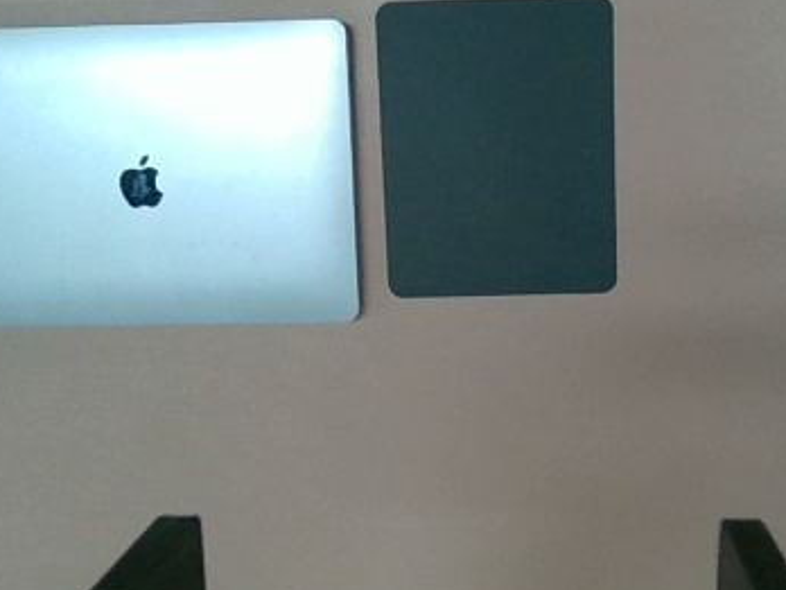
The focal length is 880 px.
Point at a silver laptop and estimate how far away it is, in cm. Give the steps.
Position in the image: (134, 172)
Edge pixels: (133, 25), (140, 321)
Size in pixels = √((140 − 133)² + (321 − 25)²) = 296 px
Real size ≈ 21.0 cm
Distance = focal length × real size / size in pixels = 880 × 21.0 / 296 = 62.4 cm
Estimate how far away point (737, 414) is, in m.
0.645
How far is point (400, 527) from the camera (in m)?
0.660
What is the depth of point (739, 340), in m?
0.637
